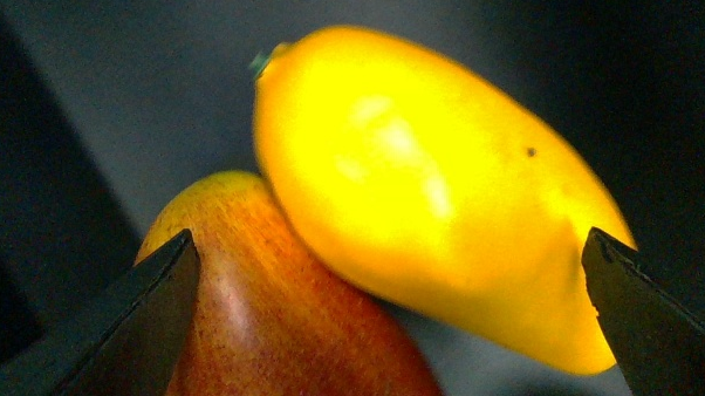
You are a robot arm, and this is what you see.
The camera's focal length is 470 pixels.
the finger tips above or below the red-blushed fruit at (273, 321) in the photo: Above
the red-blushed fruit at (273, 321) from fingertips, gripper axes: Left 2.2 cm, down 1.0 cm, back 1.2 cm
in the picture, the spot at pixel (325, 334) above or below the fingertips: Below
